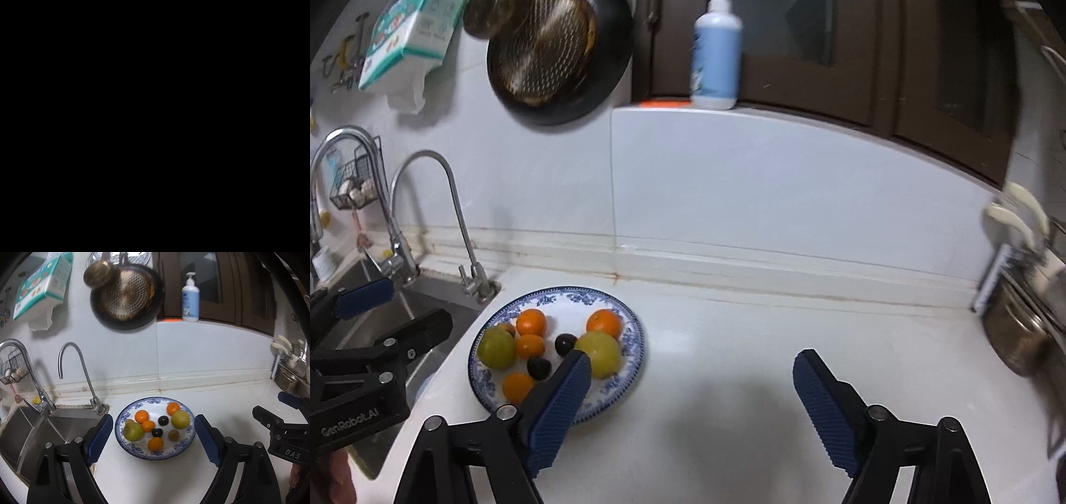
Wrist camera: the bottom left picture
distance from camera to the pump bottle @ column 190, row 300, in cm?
30.6 cm.
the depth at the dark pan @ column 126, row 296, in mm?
252 mm.
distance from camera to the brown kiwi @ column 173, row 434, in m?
0.261 m.
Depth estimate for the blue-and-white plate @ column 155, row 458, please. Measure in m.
0.221 m.
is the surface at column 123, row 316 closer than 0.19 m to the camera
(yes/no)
No.
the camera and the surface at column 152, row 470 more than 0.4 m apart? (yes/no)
No.
